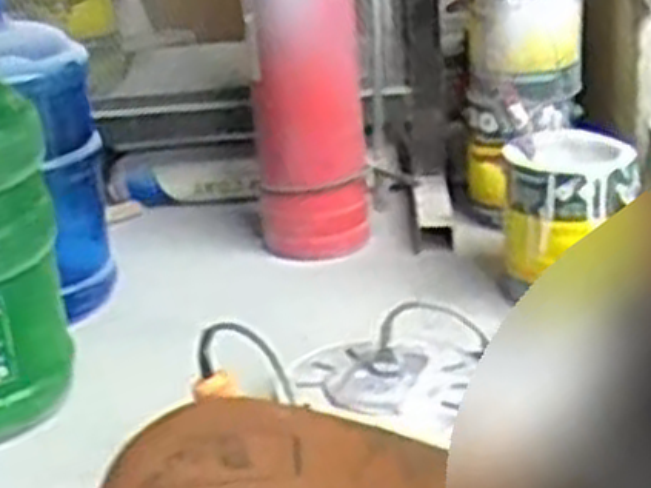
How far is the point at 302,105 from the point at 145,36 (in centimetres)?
61.2

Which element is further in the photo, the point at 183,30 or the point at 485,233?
the point at 183,30

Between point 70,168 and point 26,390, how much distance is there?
0.997 ft

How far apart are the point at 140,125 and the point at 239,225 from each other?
0.231 meters

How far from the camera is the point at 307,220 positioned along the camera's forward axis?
1711 millimetres

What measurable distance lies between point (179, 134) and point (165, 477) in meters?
1.398

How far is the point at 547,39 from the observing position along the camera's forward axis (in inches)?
63.30

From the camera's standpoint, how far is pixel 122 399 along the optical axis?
1.394m

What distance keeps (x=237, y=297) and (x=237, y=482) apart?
1.054 metres

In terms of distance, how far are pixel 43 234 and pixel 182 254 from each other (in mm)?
386

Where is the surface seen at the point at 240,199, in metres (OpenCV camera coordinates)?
(-0.136, -0.072, 1.932)

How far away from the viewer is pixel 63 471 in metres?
1.287

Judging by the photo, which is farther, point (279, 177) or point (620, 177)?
point (279, 177)

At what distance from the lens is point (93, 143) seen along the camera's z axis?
1.519 m

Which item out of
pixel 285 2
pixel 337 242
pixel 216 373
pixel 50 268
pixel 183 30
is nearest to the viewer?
pixel 216 373

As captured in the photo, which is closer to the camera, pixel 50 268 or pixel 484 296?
pixel 50 268

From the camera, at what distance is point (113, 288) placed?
5.104ft

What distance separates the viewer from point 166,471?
1.815 ft

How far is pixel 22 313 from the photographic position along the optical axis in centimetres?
129.2

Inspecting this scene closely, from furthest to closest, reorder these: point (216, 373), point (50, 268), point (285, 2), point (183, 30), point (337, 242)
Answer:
point (183, 30) > point (337, 242) > point (285, 2) > point (50, 268) > point (216, 373)

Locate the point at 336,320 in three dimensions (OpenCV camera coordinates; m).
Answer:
(0.014, 0.103, 1.611)

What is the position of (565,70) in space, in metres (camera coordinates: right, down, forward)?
(0.328, -0.237, 1.643)

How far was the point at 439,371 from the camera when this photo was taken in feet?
4.202
